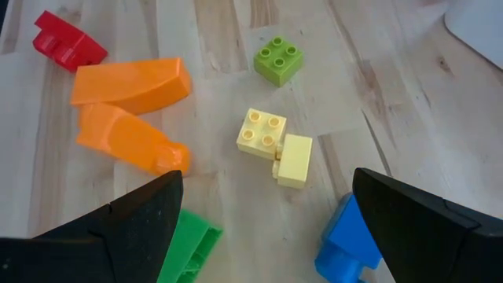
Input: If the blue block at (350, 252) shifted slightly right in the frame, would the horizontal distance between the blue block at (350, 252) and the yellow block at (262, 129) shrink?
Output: no
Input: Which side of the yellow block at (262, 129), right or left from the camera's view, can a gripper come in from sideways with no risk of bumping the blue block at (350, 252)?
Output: left
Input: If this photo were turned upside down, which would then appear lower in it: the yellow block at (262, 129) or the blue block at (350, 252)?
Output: the yellow block
